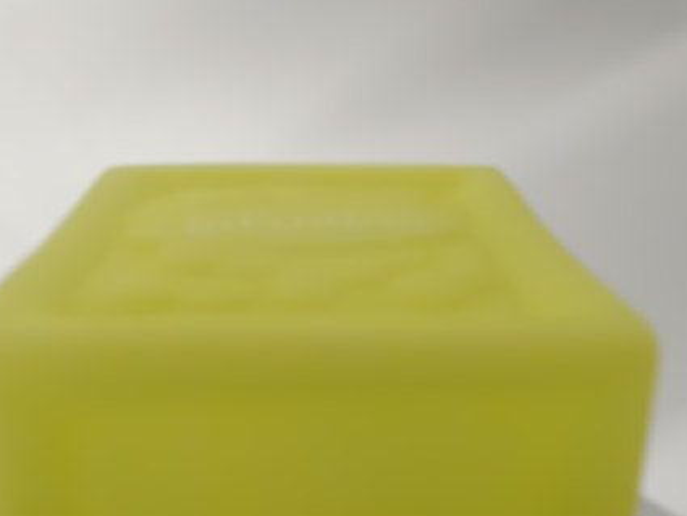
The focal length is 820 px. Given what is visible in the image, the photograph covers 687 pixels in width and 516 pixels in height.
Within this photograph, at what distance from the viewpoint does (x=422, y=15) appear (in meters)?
0.263

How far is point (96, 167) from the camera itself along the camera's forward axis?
0.903 feet

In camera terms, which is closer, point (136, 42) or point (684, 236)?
point (136, 42)

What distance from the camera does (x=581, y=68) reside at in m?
0.270

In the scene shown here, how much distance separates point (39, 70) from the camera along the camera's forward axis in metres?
0.265

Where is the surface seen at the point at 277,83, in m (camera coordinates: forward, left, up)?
(0.268, 0.022, 0.058)

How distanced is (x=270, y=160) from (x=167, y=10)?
59mm

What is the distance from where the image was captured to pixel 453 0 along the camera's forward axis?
0.859ft

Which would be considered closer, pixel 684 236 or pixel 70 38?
pixel 70 38

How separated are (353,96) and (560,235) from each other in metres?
0.087

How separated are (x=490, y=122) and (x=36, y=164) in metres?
0.154

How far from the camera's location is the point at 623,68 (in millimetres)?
270

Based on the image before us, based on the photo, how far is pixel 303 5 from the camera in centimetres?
26.1

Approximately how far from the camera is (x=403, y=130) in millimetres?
274

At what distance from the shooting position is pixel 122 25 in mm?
261

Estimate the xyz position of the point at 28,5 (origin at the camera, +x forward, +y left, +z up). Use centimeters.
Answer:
(25.9, 10.2, 8.2)

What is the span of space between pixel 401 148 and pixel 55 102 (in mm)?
117

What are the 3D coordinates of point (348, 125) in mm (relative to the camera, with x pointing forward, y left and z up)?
(273, -2, 45)

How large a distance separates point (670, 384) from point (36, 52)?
0.250 metres

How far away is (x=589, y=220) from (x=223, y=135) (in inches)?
5.06
